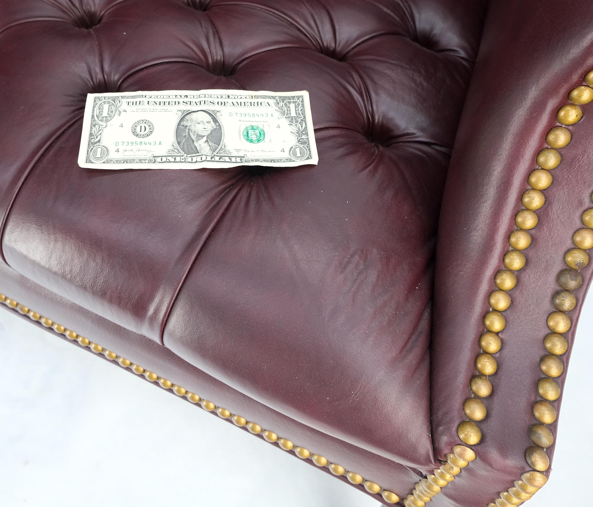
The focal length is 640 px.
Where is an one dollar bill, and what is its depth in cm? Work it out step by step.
Pixel: (197, 129)
Endpoints: (83, 130), (311, 127)
Apparent size = √((311 − 83)² + (130 − 127)²) = 228 px
True size ≈ 15.5 cm
Depth = focal length × true size / apparent size = 640 × 15.5 / 228 = 43.5 cm
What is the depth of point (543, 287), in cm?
35.8
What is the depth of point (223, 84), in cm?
45.6
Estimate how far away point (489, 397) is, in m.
0.361
